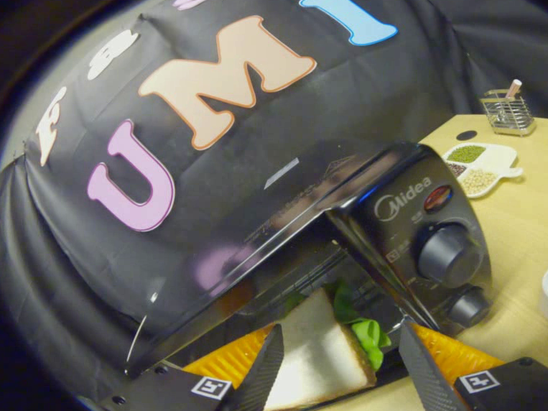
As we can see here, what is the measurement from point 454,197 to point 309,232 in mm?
74

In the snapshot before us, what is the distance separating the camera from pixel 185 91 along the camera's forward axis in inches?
19.75

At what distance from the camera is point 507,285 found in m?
0.123

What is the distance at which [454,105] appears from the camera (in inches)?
19.22

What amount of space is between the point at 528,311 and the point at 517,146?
0.345 m

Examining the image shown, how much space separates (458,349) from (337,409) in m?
0.174

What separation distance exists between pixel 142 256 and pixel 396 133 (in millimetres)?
858

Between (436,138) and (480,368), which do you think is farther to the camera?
(436,138)

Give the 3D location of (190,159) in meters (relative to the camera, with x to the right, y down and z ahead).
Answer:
(-0.221, -0.136, 0.577)

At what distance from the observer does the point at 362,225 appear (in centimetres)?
9.0

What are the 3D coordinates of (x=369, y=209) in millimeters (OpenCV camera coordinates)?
(38, 1, 89)

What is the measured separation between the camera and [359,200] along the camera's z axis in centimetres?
8.9

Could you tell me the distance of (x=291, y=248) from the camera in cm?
10.9

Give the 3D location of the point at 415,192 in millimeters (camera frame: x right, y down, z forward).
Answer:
(60, -8, 88)

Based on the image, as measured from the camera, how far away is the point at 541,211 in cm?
13.7

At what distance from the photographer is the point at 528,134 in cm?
22.4

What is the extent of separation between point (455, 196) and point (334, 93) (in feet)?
1.722

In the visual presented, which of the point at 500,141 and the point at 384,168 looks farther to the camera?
the point at 500,141

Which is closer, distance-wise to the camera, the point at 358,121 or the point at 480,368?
the point at 480,368

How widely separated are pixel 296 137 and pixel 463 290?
522mm

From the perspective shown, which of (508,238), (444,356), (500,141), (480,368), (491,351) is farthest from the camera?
(500,141)

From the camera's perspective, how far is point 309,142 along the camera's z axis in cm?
55.9

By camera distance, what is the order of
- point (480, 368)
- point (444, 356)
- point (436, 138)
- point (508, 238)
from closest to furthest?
point (480, 368), point (444, 356), point (508, 238), point (436, 138)
